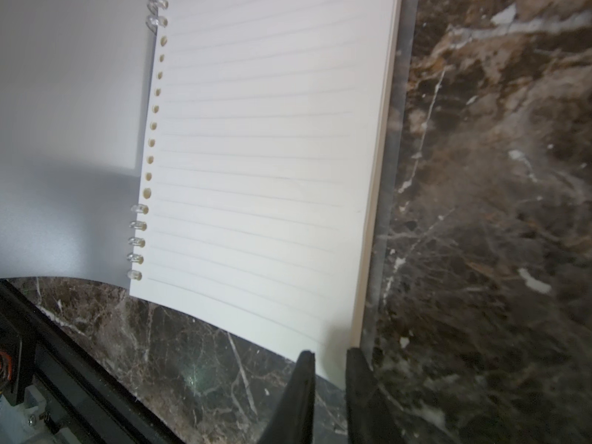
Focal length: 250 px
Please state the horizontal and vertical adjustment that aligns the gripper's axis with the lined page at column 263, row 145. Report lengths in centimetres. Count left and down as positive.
(3.4, -6.4)

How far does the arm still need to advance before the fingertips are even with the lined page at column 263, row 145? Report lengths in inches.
2.5

